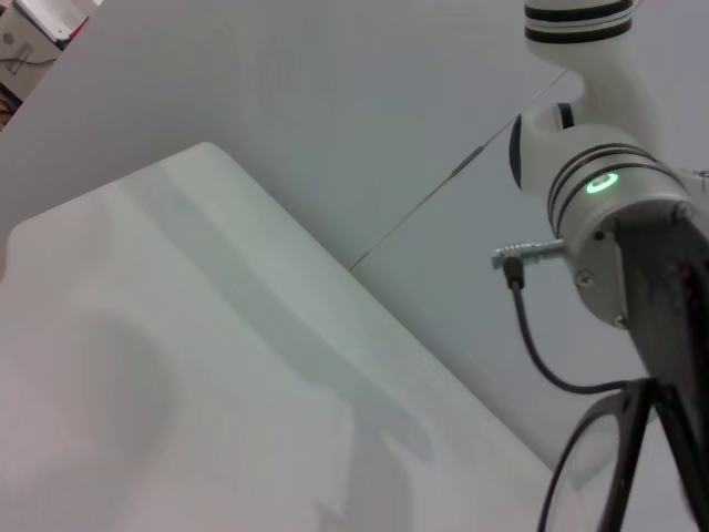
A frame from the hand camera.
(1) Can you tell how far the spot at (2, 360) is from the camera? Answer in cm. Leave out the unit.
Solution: 31.5
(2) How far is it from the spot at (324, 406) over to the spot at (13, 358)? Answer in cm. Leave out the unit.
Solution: 25.2
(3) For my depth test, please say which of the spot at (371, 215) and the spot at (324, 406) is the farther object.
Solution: spot at (371, 215)
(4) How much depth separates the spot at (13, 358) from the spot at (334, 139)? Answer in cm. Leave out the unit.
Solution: 40.3
